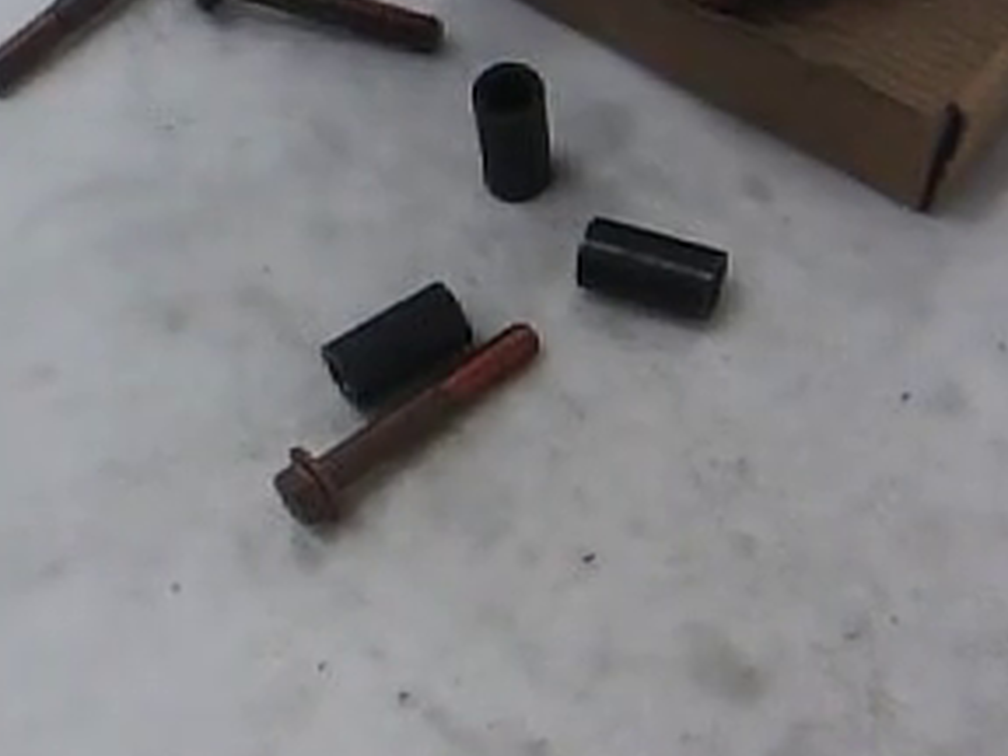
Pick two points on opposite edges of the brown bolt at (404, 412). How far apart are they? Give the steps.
Real span ≈ 7.0 cm
Opposite edges: (287, 508), (507, 329)
Span in the image = √((507 − 287)² + (508 − 329)²) = 284 px
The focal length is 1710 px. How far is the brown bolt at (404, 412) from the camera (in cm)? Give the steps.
Distance from the camera = focal length × real span / span in the image = 1710 × 7.0 / 284 = 42.1 cm
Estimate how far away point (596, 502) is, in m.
0.405
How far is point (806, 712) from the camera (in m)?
0.379
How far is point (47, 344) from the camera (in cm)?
44.0
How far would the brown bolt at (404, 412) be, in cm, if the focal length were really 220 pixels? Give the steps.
Distance from the camera = focal length × real span / span in the image = 220 × 7.0 / 284 = 5.4 cm
